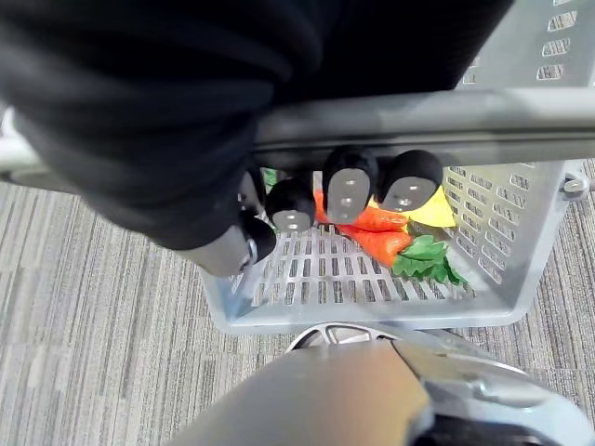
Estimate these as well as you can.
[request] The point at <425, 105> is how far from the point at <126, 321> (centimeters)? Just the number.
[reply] 78.5
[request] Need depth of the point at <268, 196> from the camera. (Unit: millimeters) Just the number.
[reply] 96
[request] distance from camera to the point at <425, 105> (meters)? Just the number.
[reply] 0.075
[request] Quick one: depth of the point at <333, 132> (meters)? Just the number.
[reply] 0.080
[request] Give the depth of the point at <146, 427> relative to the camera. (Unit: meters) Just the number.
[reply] 0.599
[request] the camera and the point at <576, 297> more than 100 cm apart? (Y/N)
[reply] N
